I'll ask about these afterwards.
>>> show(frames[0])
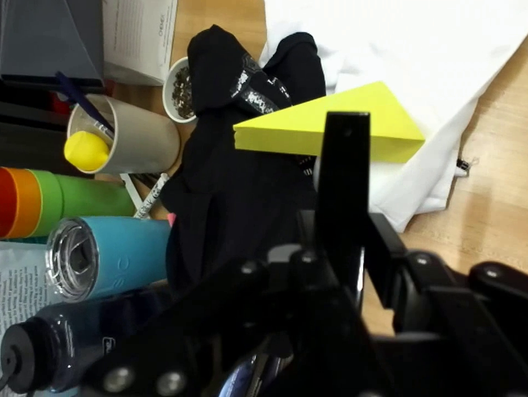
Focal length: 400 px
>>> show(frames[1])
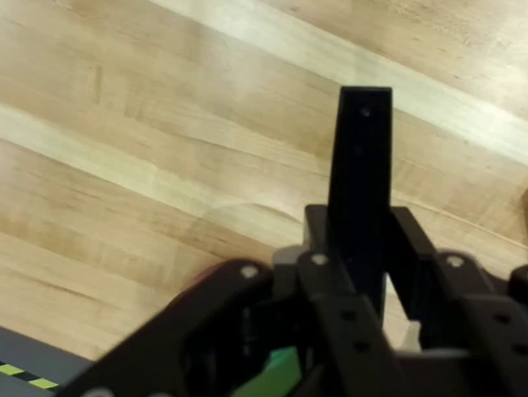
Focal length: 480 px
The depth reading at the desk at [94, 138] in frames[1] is 0.353 m.
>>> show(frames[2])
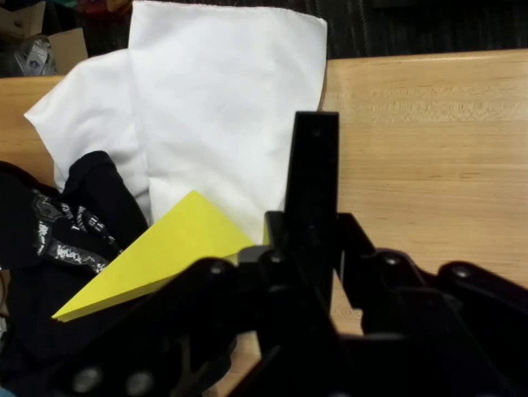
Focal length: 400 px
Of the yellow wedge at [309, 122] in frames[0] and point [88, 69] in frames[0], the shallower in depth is the yellow wedge at [309, 122] in frames[0].
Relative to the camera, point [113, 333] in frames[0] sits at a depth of 0.460 m.
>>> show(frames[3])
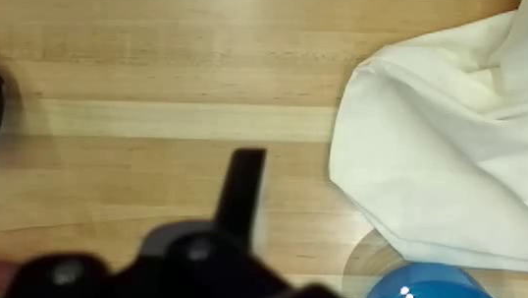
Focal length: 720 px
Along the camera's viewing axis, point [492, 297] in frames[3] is 0.537 m out.
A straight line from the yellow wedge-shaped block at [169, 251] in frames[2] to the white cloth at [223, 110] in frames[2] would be 0.134 m long.
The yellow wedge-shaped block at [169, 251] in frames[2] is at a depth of 0.328 m.
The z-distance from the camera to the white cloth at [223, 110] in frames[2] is 0.362 m.
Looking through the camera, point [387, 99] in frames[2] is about 0.343 m away.
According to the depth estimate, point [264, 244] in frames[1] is 0.373 m from the camera.
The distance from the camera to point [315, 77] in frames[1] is 0.317 m.
